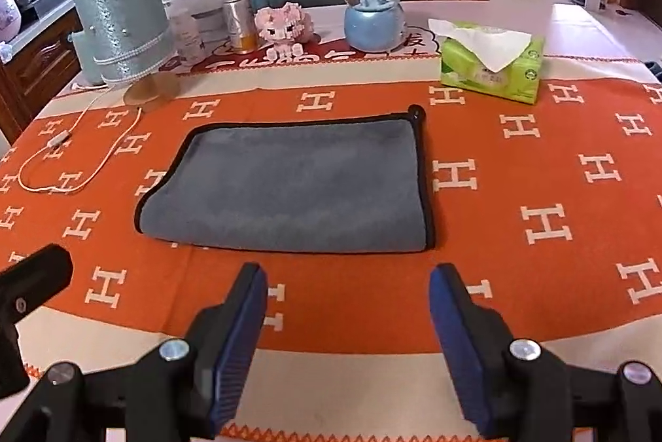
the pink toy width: 87 millimetres
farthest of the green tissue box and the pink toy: the pink toy
